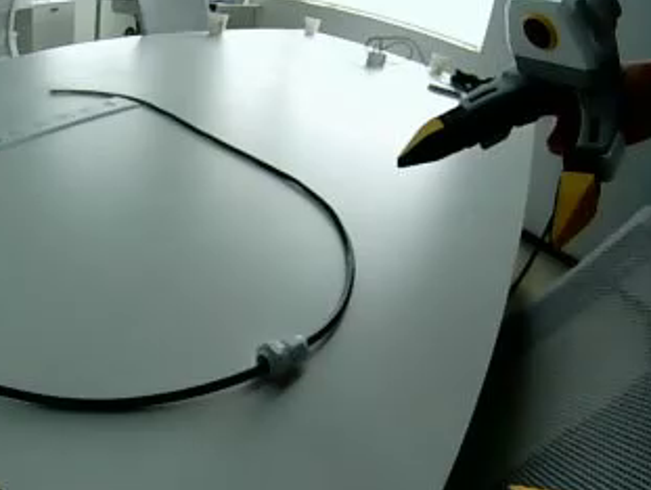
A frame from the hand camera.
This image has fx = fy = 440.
Of pixel 457,386 and pixel 451,105, the one farther from the camera is pixel 451,105.
Taking depth into account, pixel 457,386 and pixel 310,86 are 0.786 m apart.
The distance from the camera to pixel 430,17 comes out to 2.451 m.
Between pixel 176,195 and pixel 430,116, the greater distance from the camera belongs to pixel 430,116.
Pixel 451,105 and pixel 430,116 sit about 0.247 m from each other.
Pixel 19,380 has a depth from the camera of 0.203 m.
Seen from the camera, pixel 310,86 lies at a depth of 0.931 m.
